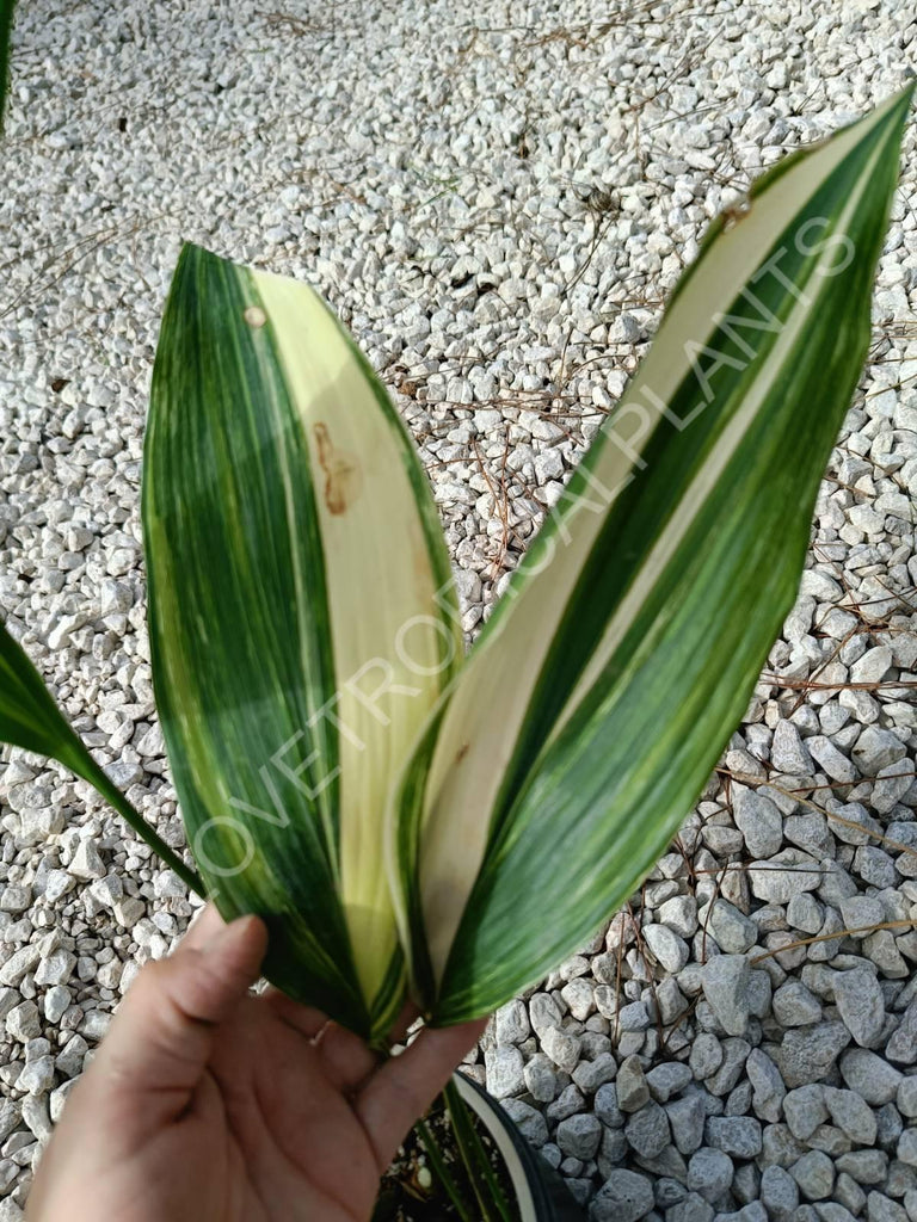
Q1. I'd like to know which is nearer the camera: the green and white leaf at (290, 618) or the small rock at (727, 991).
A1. the green and white leaf

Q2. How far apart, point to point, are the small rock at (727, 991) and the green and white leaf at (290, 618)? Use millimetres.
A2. 299 millimeters

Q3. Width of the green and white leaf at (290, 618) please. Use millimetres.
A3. 87 millimeters

